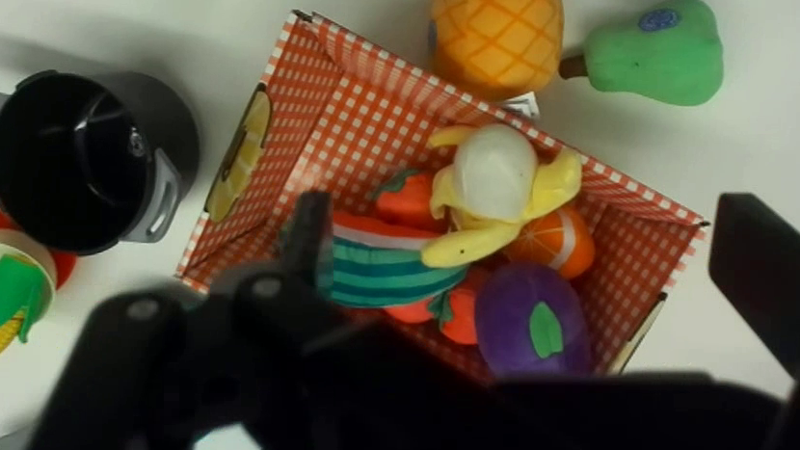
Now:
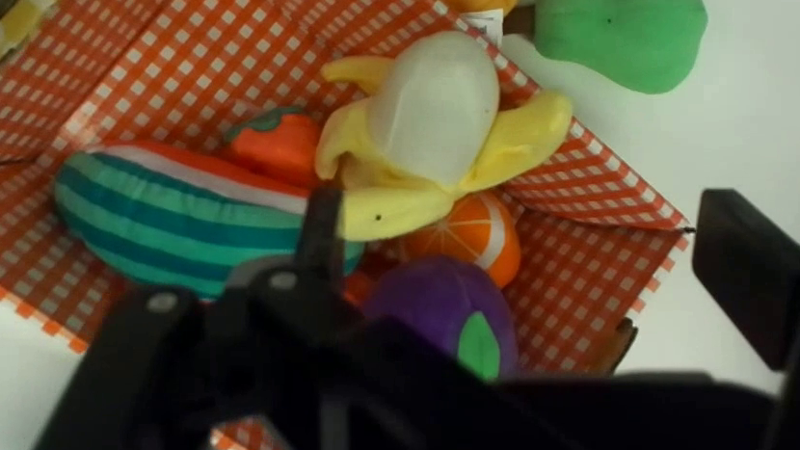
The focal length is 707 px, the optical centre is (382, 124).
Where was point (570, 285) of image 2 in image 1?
[630, 267]
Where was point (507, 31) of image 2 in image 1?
[568, 78]
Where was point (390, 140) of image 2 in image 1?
[465, 198]
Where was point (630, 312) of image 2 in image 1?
[665, 287]
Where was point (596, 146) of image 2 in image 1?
[615, 177]
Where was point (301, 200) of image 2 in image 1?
[420, 241]
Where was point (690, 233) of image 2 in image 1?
[706, 227]
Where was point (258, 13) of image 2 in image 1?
[383, 102]
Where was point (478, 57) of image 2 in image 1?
[508, 140]
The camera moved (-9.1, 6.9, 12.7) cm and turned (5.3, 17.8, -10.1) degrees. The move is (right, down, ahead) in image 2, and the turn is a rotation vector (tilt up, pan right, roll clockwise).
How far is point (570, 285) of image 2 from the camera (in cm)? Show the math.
In image 1: (630, 267)
Lens distortion: small
Without the rotation = (630, 267) rotated by (-5.3, -17.8, 10.1) degrees = (372, 349)
Disparity in x = 372 - 570 = -198 px
Pixels from centre = 372 - 382 = -10 px
Depth = (focal length * move right - pixels from centre * move ahead) / disparity = (707 * (-9.1) - (-10) * 12.7) / (-198) = (-6433.7 - (-127)) / (-198) = -6306.7 / (-198) = 31.9 cm
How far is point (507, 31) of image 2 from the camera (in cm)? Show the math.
In image 1: (568, 78)
Lens distortion: small
Without the rotation = (568, 78) rotated by (-5.3, -17.8, 10.1) degrees = (344, 157)
Disparity in x = 344 - 507 = -163 px
Pixels from centre = 344 - 382 = -38 px
Depth = (focal length * move right - pixels from centre * move ahead) / disparity = (707 * (-9.1) - (-38) * 12.7) / (-163) = (-6433.7 - (-482.6)) / (-163) = -5951.1 / (-163) = 36.5 cm
